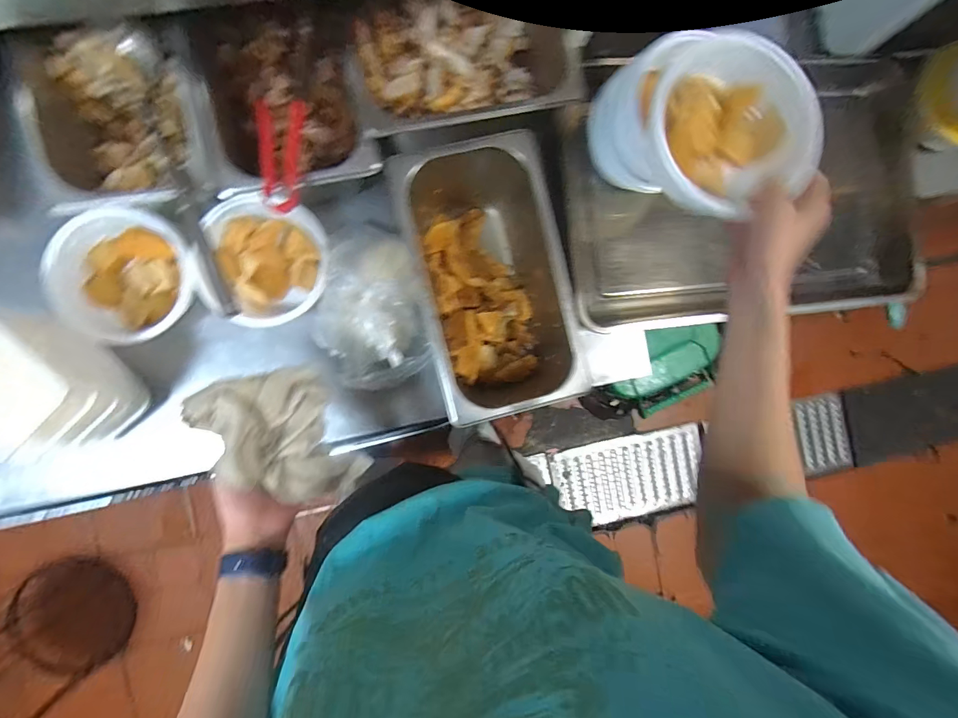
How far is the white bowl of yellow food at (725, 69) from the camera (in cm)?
43.1
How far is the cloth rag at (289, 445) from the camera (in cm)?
46.0
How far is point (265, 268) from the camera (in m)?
0.547
